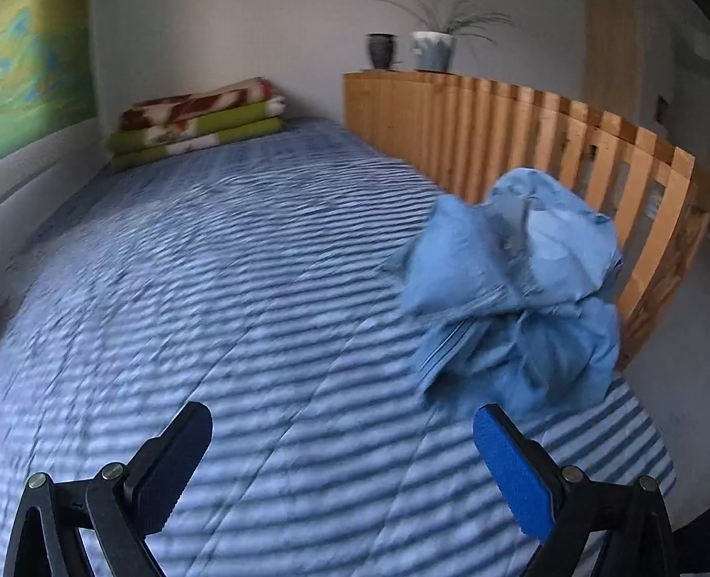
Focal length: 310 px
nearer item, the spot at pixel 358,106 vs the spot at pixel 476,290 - The spot at pixel 476,290
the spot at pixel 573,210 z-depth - 0.333 m
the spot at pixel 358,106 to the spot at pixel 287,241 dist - 0.912 m
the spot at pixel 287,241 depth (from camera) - 0.500 m
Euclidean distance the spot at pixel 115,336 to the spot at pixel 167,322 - 0.087 m
